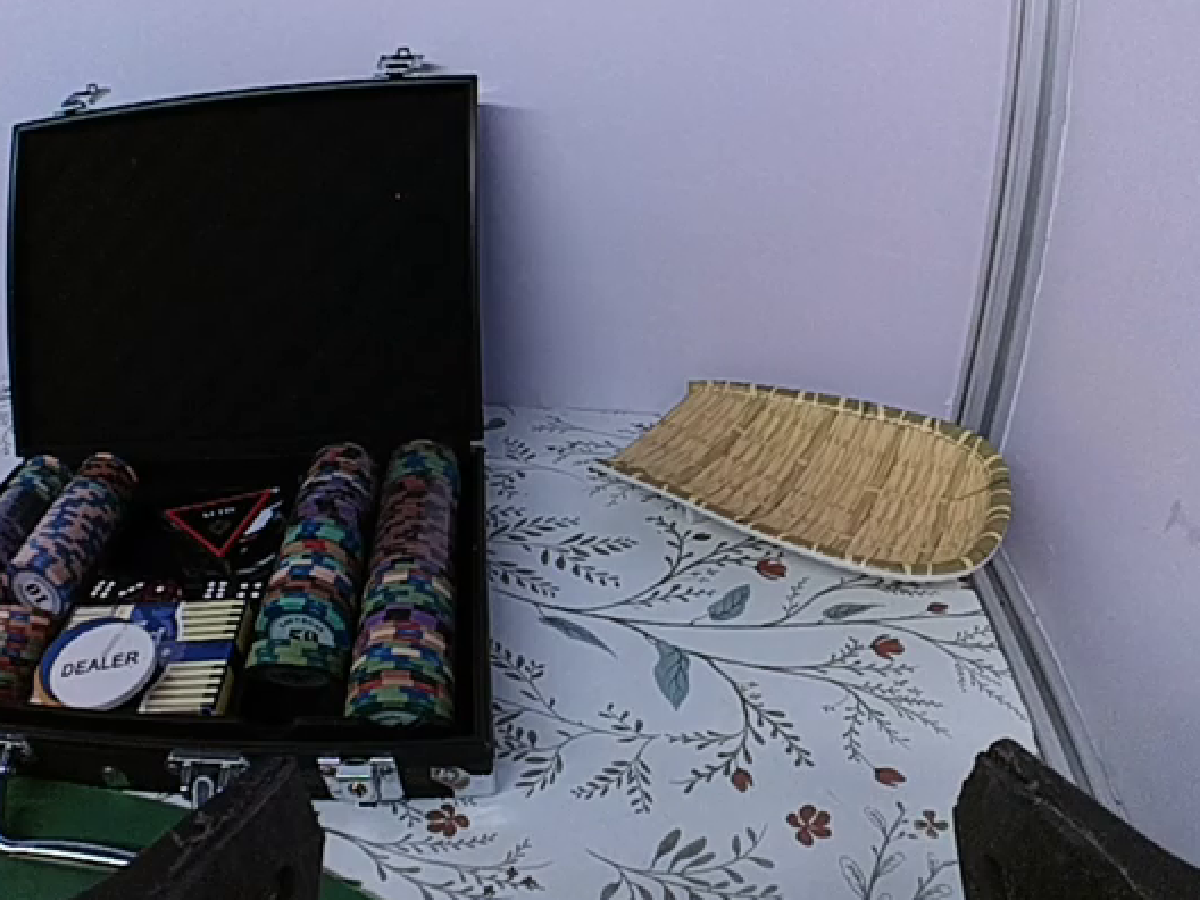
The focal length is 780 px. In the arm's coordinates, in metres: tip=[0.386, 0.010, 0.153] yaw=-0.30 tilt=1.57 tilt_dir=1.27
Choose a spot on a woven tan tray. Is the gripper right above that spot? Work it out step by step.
Woven tan tray: at (830, 478)
Going straight down, the gripper lands: below the image
Offset right in the image ≈ 0.118 m
Offset up in the image ≈ 0.315 m
Image right, in the arm's axes = (cos(yaw), sin(yaw)) = (cos(-0.30), sin(-0.30)) = (0.955, -0.296)
Image up, in the arm's axes = (-sin(yaw), cos(yaw)) = (0.296, 0.955)
Move = offset right × image right + offset up × image up = 0.118 × (0.955, -0.296) + 0.315 × (0.296, 0.955) = (0.206, 0.266) m
New position = tip + move = (0.386, 0.010) + (0.206, 0.266) = (0.592, 0.276) m
Length of the move = √(0.206² + 0.266²) = 0.336 m
Lined up (within 0.02 m)? 0.336 ≥ 0.02, so no
